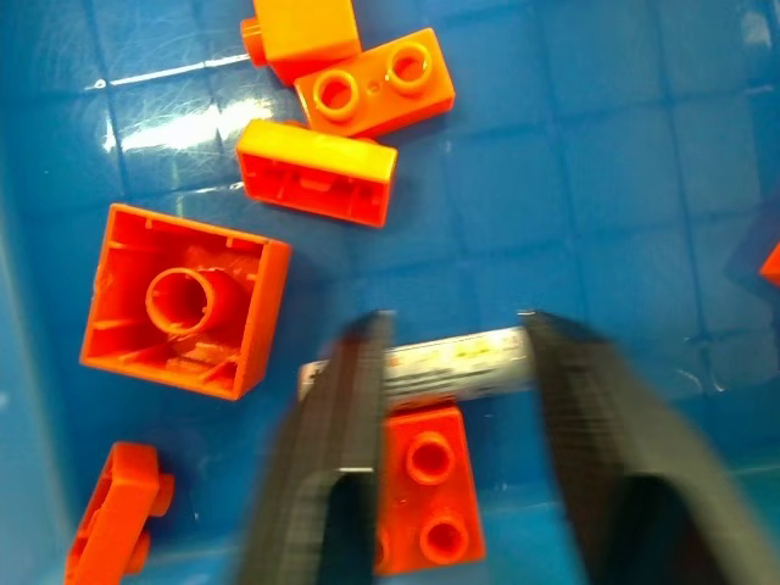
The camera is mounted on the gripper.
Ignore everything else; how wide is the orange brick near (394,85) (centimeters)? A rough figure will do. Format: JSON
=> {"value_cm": 2}
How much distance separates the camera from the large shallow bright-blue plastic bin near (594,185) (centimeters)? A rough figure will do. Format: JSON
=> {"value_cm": 12}
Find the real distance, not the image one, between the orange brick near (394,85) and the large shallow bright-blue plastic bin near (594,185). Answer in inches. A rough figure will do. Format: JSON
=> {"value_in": 2}
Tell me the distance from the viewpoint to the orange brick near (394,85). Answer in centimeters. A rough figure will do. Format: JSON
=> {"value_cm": 11}
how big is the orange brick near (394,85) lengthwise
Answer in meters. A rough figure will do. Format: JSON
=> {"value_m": 0.03}
